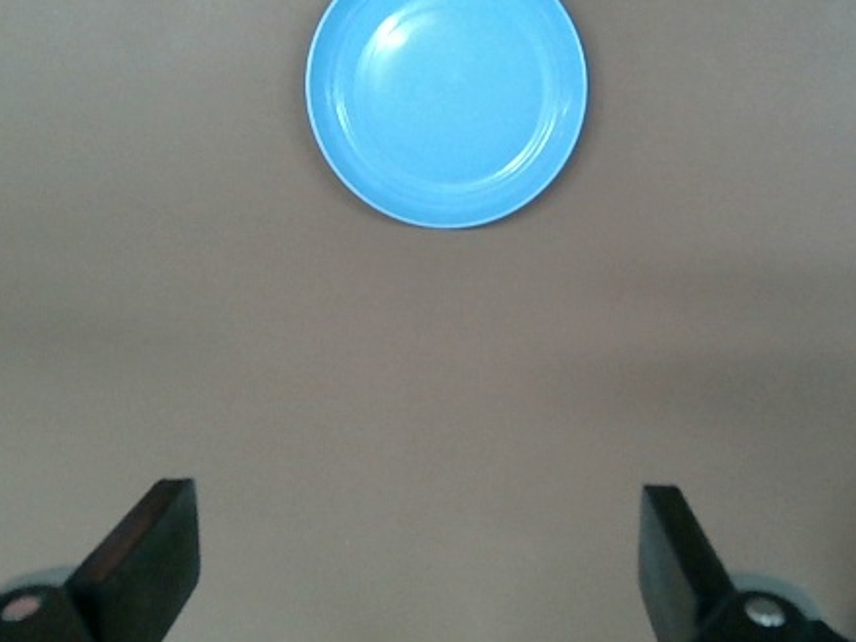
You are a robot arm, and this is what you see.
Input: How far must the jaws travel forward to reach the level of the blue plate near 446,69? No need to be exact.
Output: Along the gripper's pointing direction, the blue plate near 446,69 lies ahead of the fingertips by 40cm.
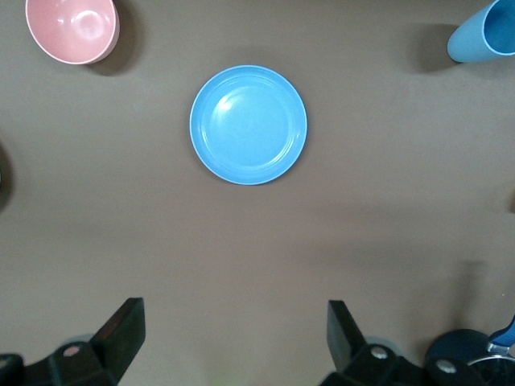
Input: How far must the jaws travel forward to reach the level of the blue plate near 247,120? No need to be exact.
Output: Along the gripper's pointing direction, the blue plate near 247,120 lies ahead of the fingertips by 40cm.
